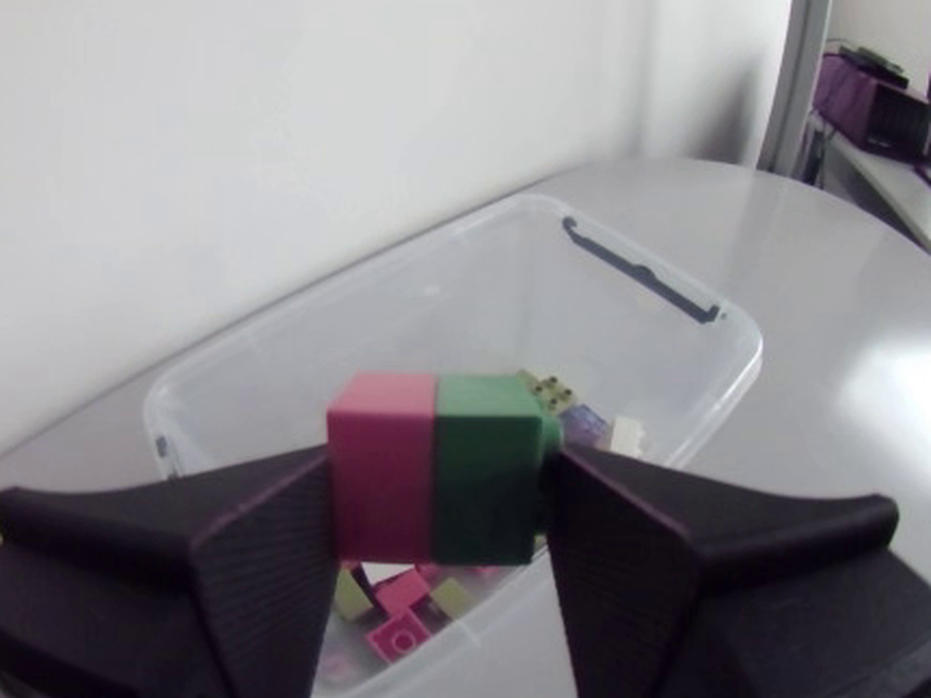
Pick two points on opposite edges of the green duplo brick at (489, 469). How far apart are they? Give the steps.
True span ≈ 2.0 cm
Opposite edges: (436, 468), (539, 471)
Apparent span = √((539 − 436)² + (471 − 468)²) = 103 px
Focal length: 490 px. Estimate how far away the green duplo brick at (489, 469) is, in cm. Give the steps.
Depth = focal length × true span ÷ apparent span = 490 × 2.0 ÷ 103 = 9.5 cm
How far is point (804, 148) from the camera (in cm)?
111.3
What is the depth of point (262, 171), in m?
0.450
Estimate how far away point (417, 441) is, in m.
0.088
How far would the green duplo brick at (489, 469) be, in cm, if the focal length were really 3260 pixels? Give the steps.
Depth = focal length × true span ÷ apparent span = 3260 × 2.0 ÷ 103 = 63.3 cm
